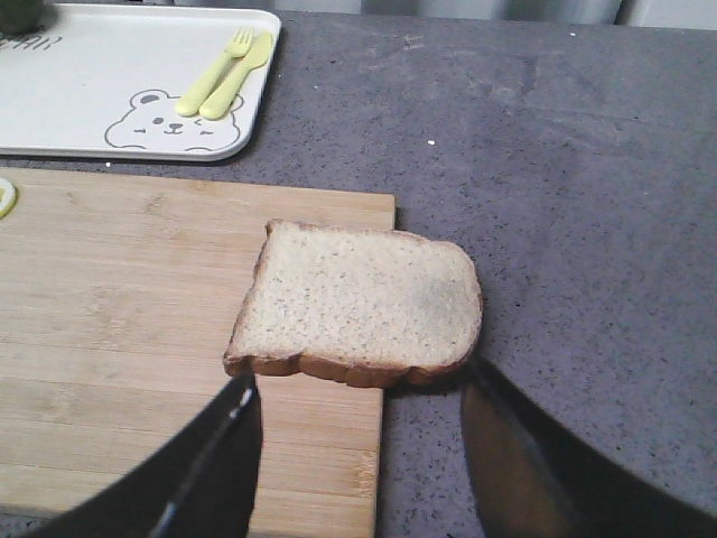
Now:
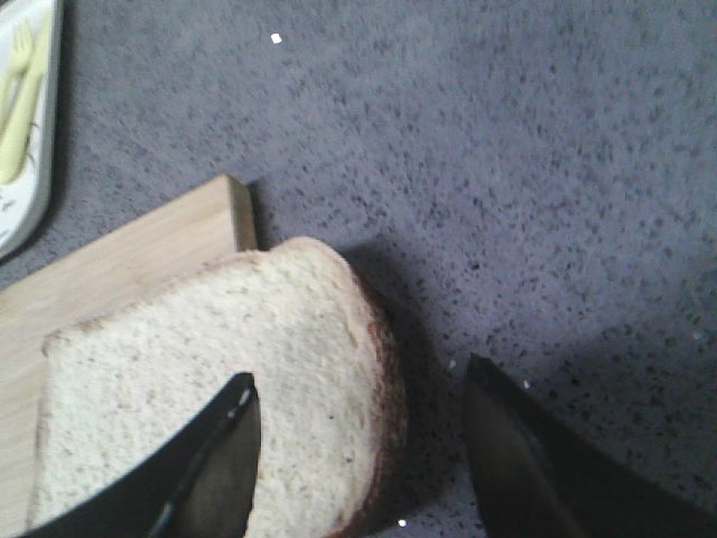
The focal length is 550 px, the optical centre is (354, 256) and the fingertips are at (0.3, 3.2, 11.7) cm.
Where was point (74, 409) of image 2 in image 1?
[287, 262]
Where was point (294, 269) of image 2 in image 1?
[442, 255]
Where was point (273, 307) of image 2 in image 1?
[427, 266]
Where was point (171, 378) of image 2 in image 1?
[358, 272]
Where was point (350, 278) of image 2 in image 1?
[473, 271]
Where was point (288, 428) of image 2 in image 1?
[425, 319]
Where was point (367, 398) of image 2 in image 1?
[471, 322]
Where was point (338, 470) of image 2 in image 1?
[448, 344]
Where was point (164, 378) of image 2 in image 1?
[353, 270]
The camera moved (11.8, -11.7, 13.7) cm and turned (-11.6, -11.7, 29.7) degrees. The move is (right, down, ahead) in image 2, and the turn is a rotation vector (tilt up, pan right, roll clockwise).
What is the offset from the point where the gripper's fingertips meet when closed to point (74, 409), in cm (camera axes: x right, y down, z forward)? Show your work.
Same point in image 1: (287, 262)
Lens distortion: small
Corrected for the turn = (287, 262) rotated by (11.6, 11.7, -29.7) degrees = (378, 158)
Shift in x = 378 - 74 = 304 px
Pixels from centre = 378 - 354 = 24 px
Depth = (focal length * move right - pixels from centre * move ahead) / shift = (550 * 11.8 - 24 * 13.7) / 304 = (6490 - 328.8) / 304 = 6161.2 / 304 = 20.3 cm
Right of the camera = (x - centre x) * depth / focal length = (74 - 354) * 20.3 / 550 = -10.3 cm
Down from the camera = (y - centre y) * depth / focal length = (409 - 256) * 20.3 / 550 = 5.6 cm
Offset = (right, down, depth) - fingertips = (-10.3, 5.6, 20.3) - (0.3, 3.2, 11.7) = (-10.6, 2.4, 8.6) cm
Between the fingers? no
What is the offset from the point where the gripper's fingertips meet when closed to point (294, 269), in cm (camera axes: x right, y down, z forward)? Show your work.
Same point in image 1: (442, 255)
Lens distortion: small
Corrected for the turn = (442, 255) rotated by (11.6, 11.7, -29.7) degrees = (519, 66)
Shift in x = 519 - 294 = 225 px
Pixels from centre = 519 - 354 = 165 px
Depth = (focal length * move right - pixels from centre * move ahead) / shift = (550 * 11.8 - 165 * 13.7) / 225 = (6490 - 2260.5) / 225 = 4229.5 / 225 = 18.8 cm
Right of the camera = (x - centre x) * depth / focal length = (294 - 354) * 18.8 / 550 = -2.1 cm
Down from the camera = (y - centre y) * depth / focal length = (269 - 256) * 18.8 / 550 = 0.4 cm
Offset = (right, down, depth) - fingertips = (-2.1, 0.4, 18.8) - (0.3, 3.2, 11.7) = (-2.4, -2.8, 7.1) cm
Between the fingers? no
